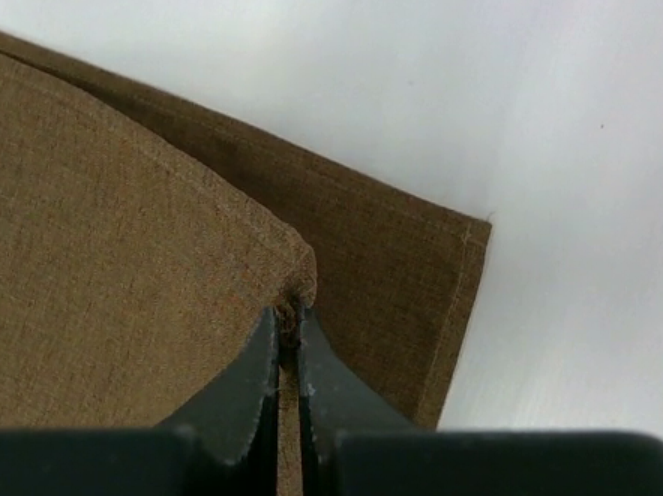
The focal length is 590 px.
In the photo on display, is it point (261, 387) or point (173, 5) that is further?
point (173, 5)

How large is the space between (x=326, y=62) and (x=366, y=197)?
0.192ft

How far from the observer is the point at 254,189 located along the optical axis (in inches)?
9.62

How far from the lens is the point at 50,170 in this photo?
25.2cm

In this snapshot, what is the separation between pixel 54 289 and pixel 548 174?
215 millimetres

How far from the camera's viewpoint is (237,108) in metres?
0.24

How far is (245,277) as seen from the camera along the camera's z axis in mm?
235

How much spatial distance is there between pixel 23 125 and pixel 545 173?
0.736 feet

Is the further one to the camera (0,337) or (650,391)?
(0,337)

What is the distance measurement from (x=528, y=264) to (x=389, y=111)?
0.271ft

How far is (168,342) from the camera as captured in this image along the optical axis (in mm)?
249

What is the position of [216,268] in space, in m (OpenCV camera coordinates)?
(-0.047, 0.009, 0.240)

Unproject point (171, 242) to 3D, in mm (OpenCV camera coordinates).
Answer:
(-68, -3, 245)

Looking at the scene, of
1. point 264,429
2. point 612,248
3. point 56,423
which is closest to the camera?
point 264,429

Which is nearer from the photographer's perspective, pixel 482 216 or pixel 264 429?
pixel 264 429

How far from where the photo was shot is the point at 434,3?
0.777ft

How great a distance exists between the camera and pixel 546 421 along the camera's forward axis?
23.9cm

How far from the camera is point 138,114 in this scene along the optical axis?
24.8 centimetres

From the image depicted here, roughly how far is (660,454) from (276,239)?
19.6cm

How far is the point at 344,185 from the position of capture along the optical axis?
242 millimetres

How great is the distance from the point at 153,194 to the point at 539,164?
0.16m

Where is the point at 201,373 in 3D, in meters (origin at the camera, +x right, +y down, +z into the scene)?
(-0.055, 0.053, 0.246)

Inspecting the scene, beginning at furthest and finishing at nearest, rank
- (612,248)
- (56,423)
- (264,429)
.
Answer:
(56,423), (612,248), (264,429)
